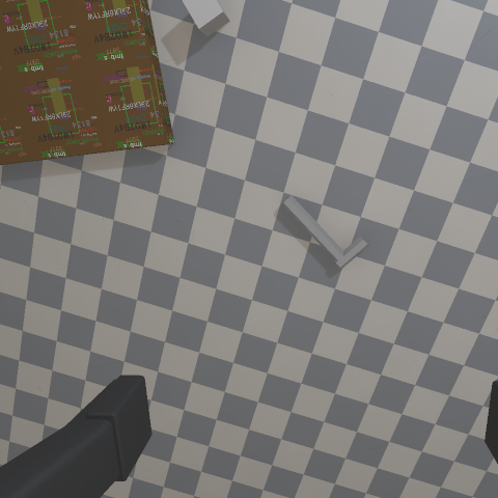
Input: Would the jaws have to travel up or down in the wrist-cam image to be aimed directly at the block?
Output: Up.
Input: Does the block lie on the left-hand or right-hand side of the gripper?
Output: Left.
Input: Where's point x=37, y=336 relative to the claw, left or right?
Output: Left.
